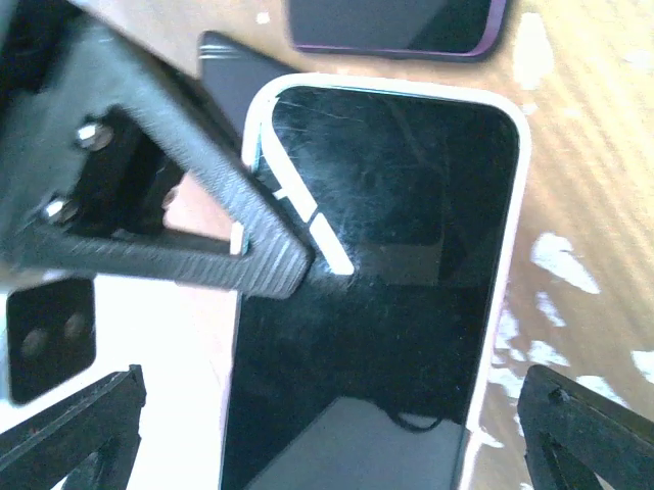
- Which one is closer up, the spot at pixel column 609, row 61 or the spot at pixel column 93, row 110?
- the spot at pixel column 93, row 110
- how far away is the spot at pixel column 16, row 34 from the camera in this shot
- about 8.2 cm
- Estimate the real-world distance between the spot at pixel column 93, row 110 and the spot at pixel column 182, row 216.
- about 44.4 cm
